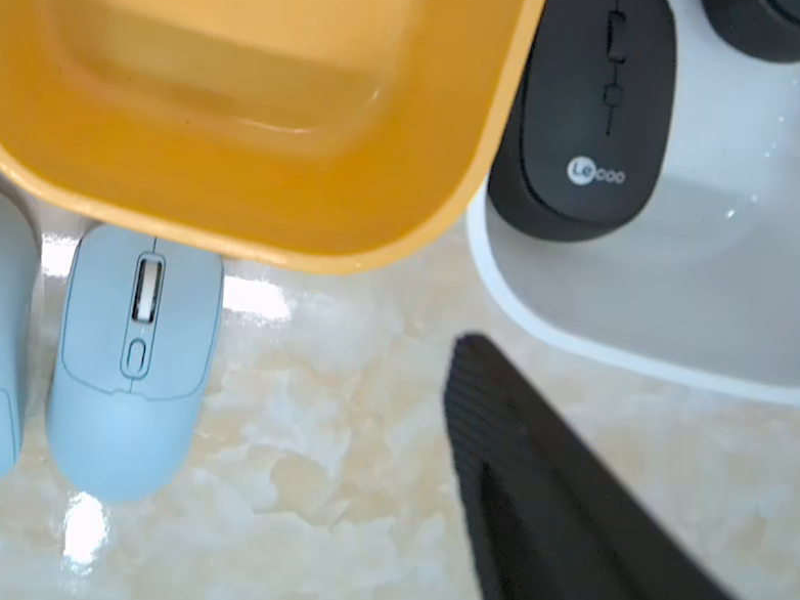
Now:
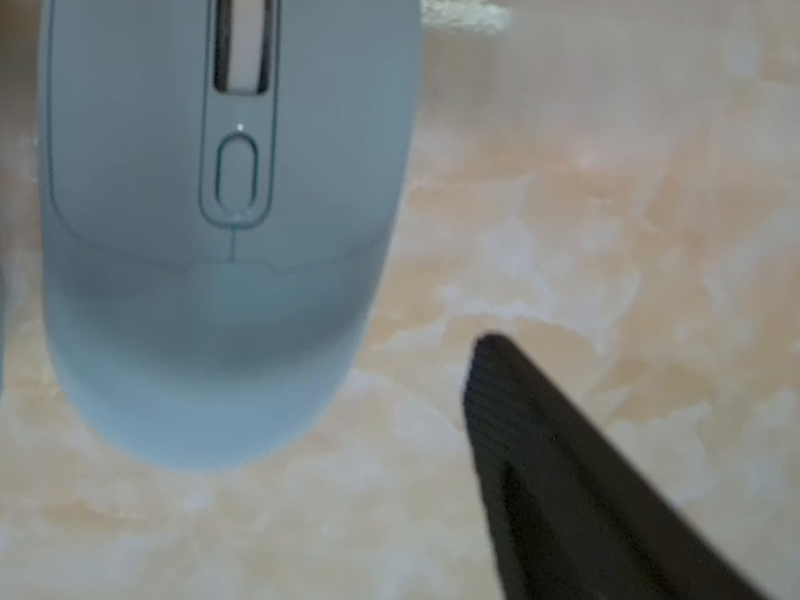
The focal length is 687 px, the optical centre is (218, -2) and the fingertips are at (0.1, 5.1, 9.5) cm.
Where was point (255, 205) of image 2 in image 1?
[142, 369]
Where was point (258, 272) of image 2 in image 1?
[140, 399]
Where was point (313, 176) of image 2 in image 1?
[168, 359]
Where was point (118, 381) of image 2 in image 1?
[75, 448]
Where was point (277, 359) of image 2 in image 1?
[145, 443]
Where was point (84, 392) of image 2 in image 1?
[58, 455]
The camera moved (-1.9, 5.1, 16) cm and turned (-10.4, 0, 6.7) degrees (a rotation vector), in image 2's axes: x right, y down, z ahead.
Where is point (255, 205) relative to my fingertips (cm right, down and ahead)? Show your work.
Match in image 1: (142, 369)
Lens distortion: small
Corrected for the turn = (142, 369) rotated by (10.4, 0, -6.7) degrees = (181, 227)
Parallax in x = 181 - 255 = -74 px
Pixels from centre = 181 - 218 = -37 px
Depth = (focal length · move right - pixels from centre · move ahead) / parallax = (687 · (-1.9) - (-37) · 16) / (-74) = (-1305.3 - (-592)) / (-74) = -713.3 / (-74) = 9.6 cm
Right of the camera ≈ 0.5 cm
Down from the camera ≈ 2.7 cm
From the fingertips = (right, down, depth) - fingertips = (0.5, 2.7, 9.6) - (0.1, 5.1, 9.5) = (0.4, -2.4, 0.1) cm
Between the fingers? no
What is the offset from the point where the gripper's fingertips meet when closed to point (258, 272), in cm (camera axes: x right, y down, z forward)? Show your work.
Match in image 1: (140, 399)
Lens distortion: small, but non-square pixels can throw off triangulation
Depth by eye ≈ 9.6 cm
Right of the camera ≈ 0.6 cm
Down from the camera ≈ 3.6 cm
From the fingertips = (right, down, depth) - fingertips = (0.6, 3.6, 9.6) - (0.1, 5.1, 9.5) = (0.5, -1.5, 0.1) cm
Between the fingers? maybe
